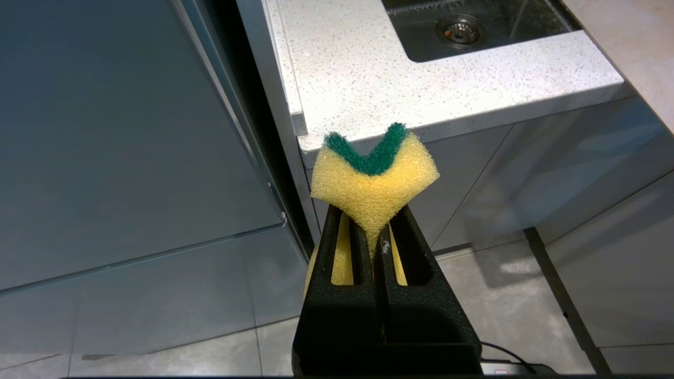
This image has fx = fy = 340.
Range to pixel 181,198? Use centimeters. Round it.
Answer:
roughly 36 cm
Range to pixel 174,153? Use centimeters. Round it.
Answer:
roughly 30 cm
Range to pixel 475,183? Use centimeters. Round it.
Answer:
roughly 64 cm
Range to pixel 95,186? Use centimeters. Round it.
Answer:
roughly 31 cm
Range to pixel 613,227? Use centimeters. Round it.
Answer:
roughly 84 cm
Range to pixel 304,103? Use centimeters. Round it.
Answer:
roughly 44 cm
